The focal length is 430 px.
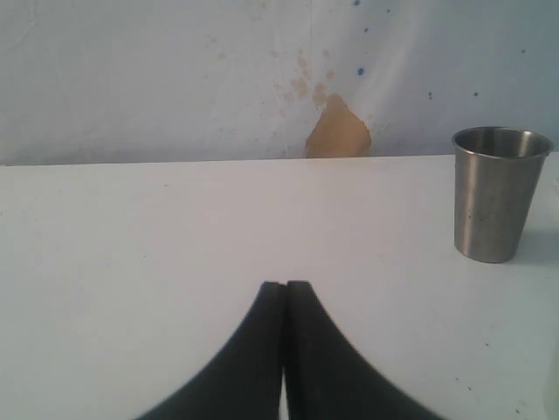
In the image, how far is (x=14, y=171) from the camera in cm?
80.9

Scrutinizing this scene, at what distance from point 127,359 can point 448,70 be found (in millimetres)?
630

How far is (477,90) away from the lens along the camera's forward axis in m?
0.71

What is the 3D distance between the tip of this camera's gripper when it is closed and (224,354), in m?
0.04

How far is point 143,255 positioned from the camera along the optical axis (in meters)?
0.51

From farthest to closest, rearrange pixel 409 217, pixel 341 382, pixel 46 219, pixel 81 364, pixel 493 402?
pixel 46 219
pixel 409 217
pixel 81 364
pixel 493 402
pixel 341 382

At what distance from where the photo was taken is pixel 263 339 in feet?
0.28

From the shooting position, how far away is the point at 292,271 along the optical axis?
45.3 centimetres

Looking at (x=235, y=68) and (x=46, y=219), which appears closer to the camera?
(x=46, y=219)

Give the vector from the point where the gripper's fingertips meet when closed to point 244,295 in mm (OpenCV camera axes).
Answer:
(-35, 72, 308)

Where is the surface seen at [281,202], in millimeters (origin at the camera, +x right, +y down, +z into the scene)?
(5, 16, 609)

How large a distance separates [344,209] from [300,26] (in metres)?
0.33

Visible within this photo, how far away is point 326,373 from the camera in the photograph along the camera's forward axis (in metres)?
0.07

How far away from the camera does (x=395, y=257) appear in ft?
1.53

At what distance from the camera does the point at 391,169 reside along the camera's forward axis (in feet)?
2.27

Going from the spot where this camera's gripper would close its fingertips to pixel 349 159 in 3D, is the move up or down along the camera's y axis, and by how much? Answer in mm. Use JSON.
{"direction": "up", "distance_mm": 87}

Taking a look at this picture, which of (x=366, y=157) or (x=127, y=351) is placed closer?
(x=127, y=351)

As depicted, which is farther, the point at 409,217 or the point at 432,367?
the point at 409,217

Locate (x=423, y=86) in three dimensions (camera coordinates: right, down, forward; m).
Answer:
(0.244, -0.176, 0.727)

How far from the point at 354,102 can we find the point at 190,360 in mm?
540

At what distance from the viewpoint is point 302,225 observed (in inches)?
21.39

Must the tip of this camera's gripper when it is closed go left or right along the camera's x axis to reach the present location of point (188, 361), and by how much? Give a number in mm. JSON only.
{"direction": "left", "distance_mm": 76}

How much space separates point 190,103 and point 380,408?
0.76 m

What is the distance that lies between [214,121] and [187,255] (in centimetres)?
35.8

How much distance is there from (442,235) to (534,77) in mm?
374

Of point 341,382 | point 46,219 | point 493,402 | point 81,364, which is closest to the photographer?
point 341,382

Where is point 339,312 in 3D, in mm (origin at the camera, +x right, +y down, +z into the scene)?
(55, 110, 390)
